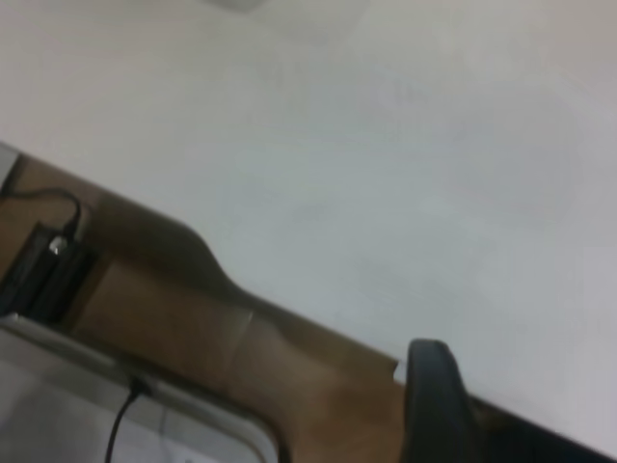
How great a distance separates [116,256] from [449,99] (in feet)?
2.94

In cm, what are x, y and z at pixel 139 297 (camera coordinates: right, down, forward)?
(-32.3, 12.1, 115.8)

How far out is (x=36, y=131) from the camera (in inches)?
16.88

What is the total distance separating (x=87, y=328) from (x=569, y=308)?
0.97 m

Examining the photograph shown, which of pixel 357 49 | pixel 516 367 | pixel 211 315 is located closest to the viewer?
pixel 516 367

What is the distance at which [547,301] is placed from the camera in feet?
1.32

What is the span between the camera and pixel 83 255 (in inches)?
45.41

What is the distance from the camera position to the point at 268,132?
0.43m

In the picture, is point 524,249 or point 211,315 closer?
point 524,249

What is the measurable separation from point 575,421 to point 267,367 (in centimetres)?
78.5

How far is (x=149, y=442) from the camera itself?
722 mm

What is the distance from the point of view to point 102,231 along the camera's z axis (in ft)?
3.87

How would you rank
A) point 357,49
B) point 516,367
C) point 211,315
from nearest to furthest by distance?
point 516,367
point 357,49
point 211,315

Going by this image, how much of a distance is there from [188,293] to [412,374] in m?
1.07

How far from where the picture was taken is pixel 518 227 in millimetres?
412

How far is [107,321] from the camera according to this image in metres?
1.16

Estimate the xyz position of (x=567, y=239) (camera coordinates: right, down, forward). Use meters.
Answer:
(0.183, 0.002, 0.410)

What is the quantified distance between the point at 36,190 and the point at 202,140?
0.90 metres

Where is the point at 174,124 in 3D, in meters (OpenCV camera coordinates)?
(-0.094, -0.081, 0.429)

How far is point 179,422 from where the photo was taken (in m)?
0.75

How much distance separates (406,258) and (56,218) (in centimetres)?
96.3
